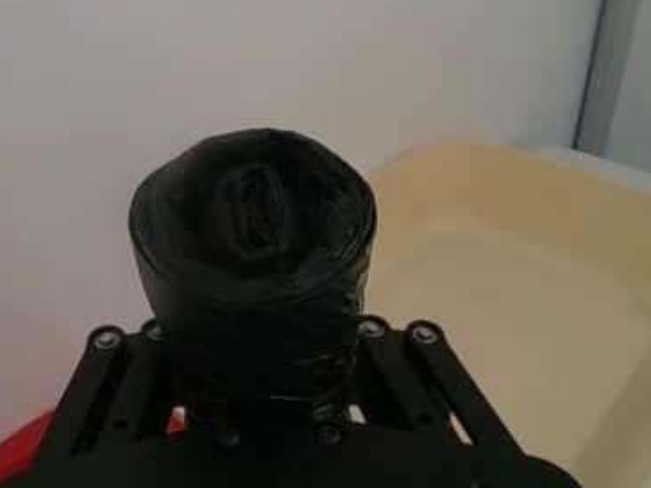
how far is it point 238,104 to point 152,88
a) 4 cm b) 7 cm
b)

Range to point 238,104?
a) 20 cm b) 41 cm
b)

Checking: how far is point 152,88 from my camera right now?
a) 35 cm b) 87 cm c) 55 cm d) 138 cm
a)

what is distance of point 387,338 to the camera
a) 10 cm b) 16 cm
b)

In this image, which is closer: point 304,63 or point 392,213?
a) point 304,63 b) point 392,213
a)

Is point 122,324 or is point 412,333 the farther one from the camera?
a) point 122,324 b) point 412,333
a)

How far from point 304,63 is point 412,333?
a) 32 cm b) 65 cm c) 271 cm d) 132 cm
a)

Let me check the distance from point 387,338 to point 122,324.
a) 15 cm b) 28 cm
b)

